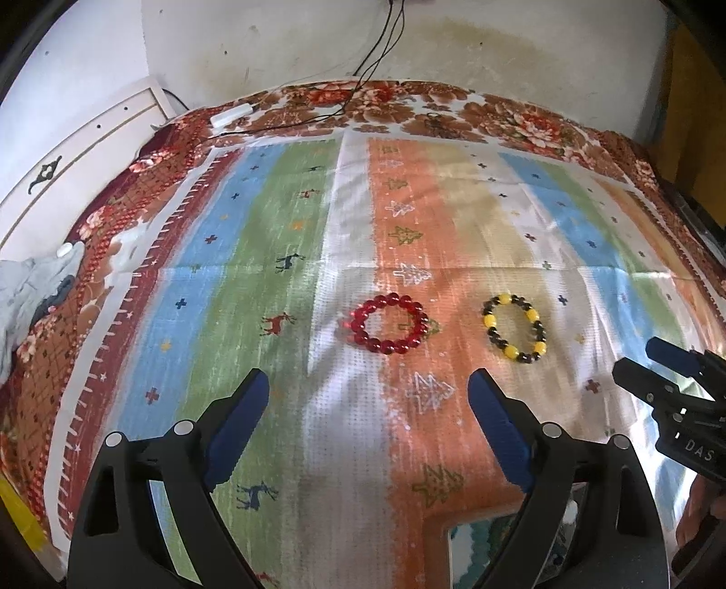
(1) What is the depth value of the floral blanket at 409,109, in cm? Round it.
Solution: It's 67 centimetres away.
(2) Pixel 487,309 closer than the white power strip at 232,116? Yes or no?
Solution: Yes.
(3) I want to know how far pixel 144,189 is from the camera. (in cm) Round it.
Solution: Its depth is about 46 centimetres.
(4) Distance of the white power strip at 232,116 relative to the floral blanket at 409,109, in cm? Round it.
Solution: Estimated: 55 centimetres.
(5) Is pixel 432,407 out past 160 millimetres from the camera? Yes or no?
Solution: Yes.
